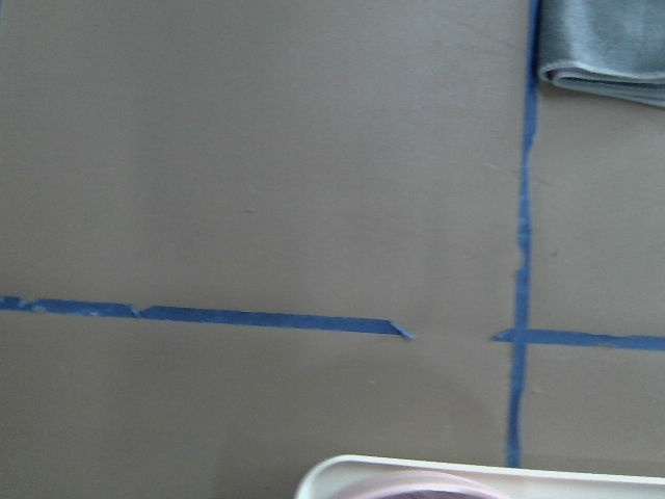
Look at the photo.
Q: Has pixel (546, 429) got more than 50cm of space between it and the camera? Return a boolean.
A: false
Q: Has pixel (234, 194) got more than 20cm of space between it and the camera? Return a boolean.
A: true
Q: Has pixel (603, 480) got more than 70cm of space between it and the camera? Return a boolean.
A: false
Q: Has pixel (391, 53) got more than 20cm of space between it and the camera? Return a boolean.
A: true
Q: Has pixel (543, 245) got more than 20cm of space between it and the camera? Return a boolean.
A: true
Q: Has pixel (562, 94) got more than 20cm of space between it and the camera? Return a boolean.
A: true
